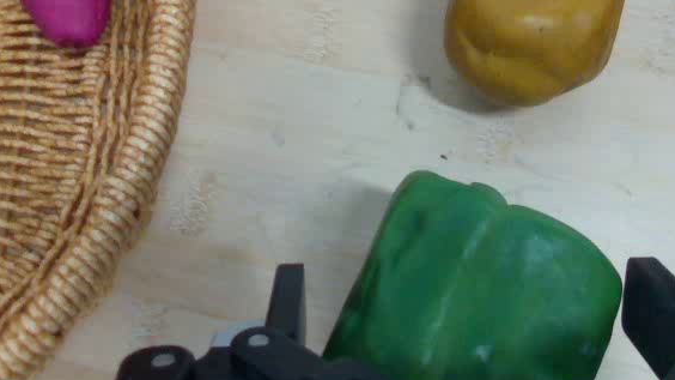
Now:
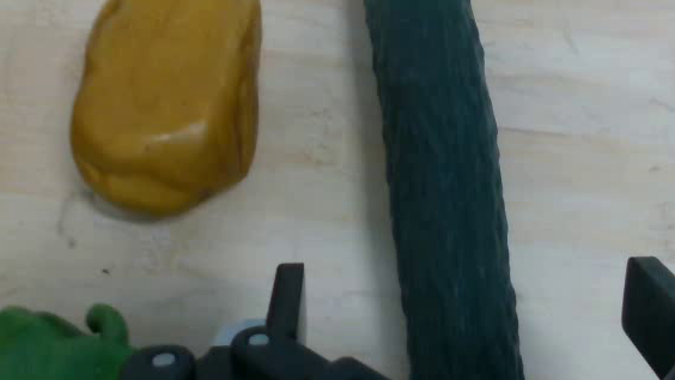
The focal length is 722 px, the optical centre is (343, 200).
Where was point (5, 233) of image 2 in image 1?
[346, 108]
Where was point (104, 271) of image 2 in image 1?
[442, 156]
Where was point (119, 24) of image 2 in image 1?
out of view
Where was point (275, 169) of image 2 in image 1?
[613, 72]
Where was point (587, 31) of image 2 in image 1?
out of view
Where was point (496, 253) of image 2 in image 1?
out of view
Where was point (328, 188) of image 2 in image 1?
[670, 97]
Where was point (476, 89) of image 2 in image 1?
out of view
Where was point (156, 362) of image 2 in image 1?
on the gripper
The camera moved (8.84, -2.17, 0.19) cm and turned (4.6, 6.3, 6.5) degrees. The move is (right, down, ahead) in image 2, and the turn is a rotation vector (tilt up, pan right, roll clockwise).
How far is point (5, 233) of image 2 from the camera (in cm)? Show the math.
Match in image 1: (346, 108)
Lens distortion: small
Without the rotation = (346, 108) rotated by (-4.6, -6.3, -6.5) degrees = (260, 171)
Parallax in x = 260 − 5 = 255 px
Pixels from centre = 260 − 343 = -83 px
Depth = (focal length × move right − pixels from centre × move ahead) ÷ parallax = (722 × 8.84 − (-83) × 0.19) ÷ 255 = (6382.48 − (-15.77)) ÷ 255 = 6398.25 ÷ 255 = 25.1 cm
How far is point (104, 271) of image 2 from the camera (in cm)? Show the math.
Match in image 1: (442, 156)
Lens distortion: small
Without the rotation = (442, 156) rotated by (-4.6, -6.3, -6.5) degrees = (360, 208)
Parallax in x = 360 − 104 = 256 px
Pixels from centre = 360 − 343 = 17 px
Depth = (focal length × move right − pixels from centre × move ahead) ÷ parallax = (722 × 8.84 − 17 × 0.19) ÷ 256 = (6382.48 − 3.23) ÷ 256 = 6379.25 ÷ 256 = 24.9 cm
